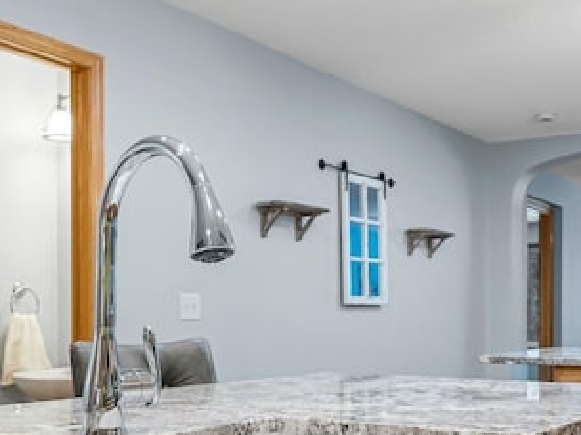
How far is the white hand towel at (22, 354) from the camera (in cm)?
363.3
